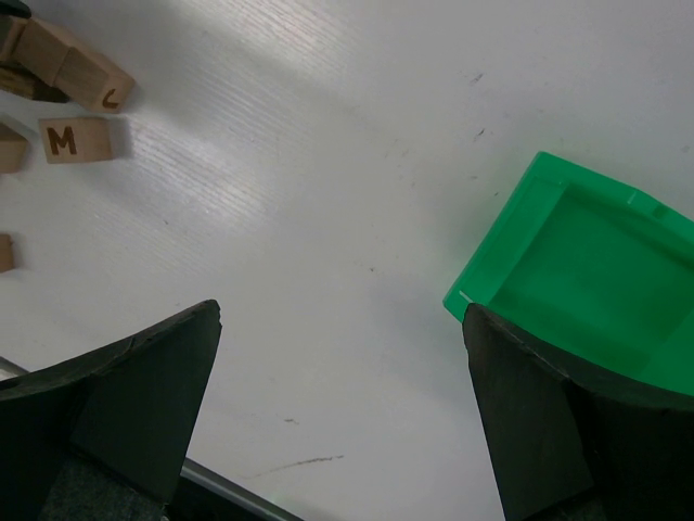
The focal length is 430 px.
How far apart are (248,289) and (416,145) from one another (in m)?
0.169

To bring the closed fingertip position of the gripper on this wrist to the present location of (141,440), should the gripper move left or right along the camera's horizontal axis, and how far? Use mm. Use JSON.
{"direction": "left", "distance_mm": 44}

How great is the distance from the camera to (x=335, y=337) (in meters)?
0.344

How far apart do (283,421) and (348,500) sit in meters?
0.100

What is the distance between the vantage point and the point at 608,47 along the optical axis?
271 millimetres

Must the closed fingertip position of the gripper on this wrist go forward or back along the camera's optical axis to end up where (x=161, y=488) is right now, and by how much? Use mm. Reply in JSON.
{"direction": "back", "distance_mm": 43}

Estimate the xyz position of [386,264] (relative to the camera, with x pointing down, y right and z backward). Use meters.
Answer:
(0.004, 0.023, -0.324)

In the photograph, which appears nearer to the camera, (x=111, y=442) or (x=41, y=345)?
(x=111, y=442)

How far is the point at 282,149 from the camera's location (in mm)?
307

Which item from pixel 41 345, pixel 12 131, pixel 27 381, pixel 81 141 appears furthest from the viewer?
pixel 41 345

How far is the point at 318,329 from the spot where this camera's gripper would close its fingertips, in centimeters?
20.0

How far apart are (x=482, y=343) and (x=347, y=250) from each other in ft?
0.670

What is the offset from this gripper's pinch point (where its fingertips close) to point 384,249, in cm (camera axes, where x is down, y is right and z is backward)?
(-2.5, 2.7, -17.1)

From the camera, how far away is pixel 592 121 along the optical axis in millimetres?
283

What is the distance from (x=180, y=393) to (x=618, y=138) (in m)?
0.305

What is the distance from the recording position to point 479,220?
12.15 inches

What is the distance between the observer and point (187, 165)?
31.6cm

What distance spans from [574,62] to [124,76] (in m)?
0.302

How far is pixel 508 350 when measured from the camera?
4.12 inches

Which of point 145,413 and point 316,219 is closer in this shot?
point 145,413

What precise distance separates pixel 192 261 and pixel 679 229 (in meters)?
0.322

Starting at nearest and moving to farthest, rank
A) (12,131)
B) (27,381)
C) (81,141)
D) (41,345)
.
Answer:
(27,381) → (81,141) → (12,131) → (41,345)

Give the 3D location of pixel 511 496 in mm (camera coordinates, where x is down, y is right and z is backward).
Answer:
(58, 38, -102)

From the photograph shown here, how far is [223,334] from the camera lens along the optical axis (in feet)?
1.158

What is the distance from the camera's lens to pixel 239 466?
15.36 inches

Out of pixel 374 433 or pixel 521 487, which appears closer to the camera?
pixel 521 487

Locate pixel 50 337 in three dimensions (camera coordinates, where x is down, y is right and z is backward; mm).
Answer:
(69, -267, -369)
